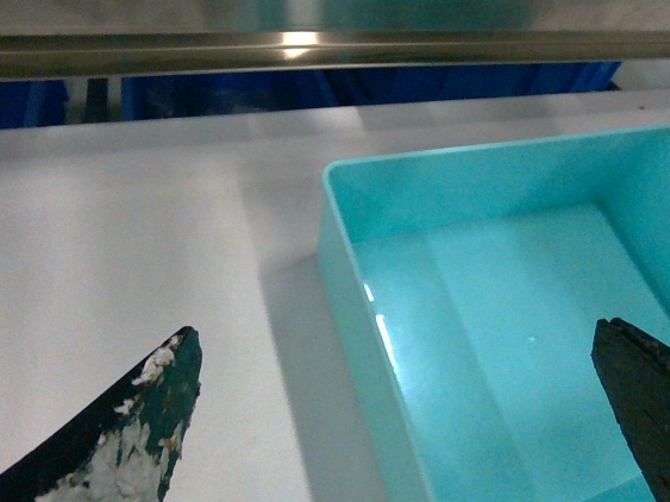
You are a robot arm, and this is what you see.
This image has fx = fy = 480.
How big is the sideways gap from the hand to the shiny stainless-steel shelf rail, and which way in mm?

Left: 179 millimetres

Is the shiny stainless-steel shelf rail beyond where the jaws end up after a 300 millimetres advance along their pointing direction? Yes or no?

No

